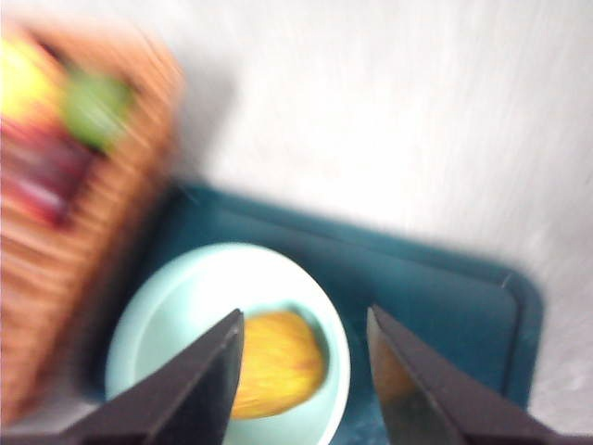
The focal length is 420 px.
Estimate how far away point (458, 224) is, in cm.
26.3
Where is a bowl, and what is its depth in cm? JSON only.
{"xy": [186, 314], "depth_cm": 25.0}
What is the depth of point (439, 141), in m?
0.29
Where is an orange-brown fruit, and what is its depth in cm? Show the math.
Position in the image: (275, 362)
Edge pixels: (275, 414), (290, 311)
Apparent span = sqrt((290 - 275)^2 + (414 - 311)^2) = 104 px
Physical span: about 5.3 cm
Distance = focal length * physical span / apparent span = 420 * 5.3 / 104 = 21.4 cm
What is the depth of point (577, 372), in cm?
22.4
